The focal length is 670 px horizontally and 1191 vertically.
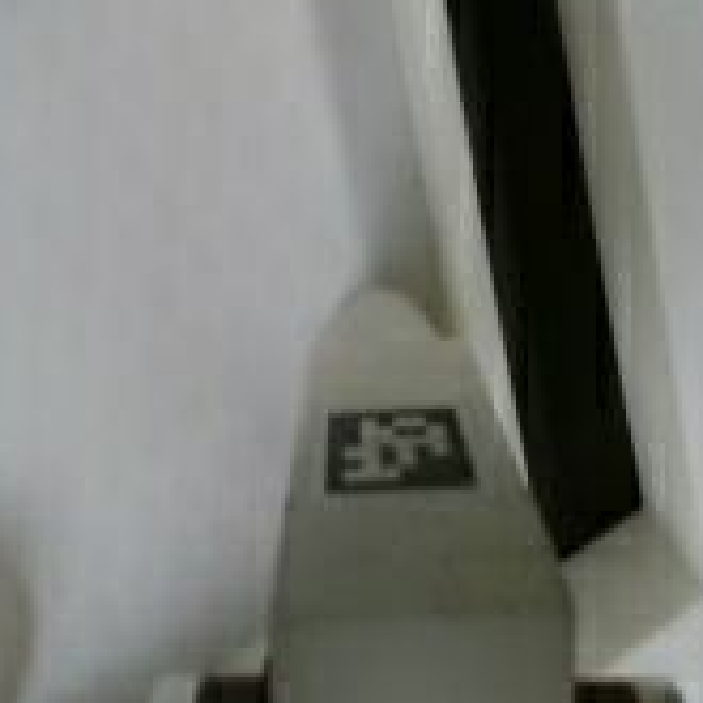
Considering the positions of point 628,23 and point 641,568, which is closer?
point 628,23

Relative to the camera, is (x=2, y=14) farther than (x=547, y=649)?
Yes

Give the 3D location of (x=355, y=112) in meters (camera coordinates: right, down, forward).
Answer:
(0.001, -0.030, 0.148)

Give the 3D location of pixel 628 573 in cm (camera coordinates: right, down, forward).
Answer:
(6.4, 2.9, 15.4)

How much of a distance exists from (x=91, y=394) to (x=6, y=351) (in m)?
0.019

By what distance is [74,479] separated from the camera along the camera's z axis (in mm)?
156

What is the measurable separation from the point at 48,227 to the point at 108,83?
0.073ft

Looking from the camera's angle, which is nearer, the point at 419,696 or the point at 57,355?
the point at 419,696

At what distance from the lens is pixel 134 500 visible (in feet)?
0.516

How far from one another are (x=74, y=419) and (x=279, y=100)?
0.203 ft

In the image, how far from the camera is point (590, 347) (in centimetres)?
16.1

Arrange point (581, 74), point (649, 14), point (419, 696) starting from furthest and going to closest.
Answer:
point (581, 74), point (649, 14), point (419, 696)

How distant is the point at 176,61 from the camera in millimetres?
145

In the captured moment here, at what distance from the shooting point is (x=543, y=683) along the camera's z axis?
6.3cm

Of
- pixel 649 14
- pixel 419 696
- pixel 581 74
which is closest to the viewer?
pixel 419 696

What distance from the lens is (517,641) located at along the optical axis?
0.206 feet

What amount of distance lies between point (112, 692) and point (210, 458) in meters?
0.041

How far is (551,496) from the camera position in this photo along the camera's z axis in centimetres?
16.5

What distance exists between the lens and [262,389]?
15.5 cm

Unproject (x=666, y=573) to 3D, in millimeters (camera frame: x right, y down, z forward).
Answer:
(70, 28, 148)

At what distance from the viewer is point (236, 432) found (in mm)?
156

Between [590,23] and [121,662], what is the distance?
0.132 meters

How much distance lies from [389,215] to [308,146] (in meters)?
0.020
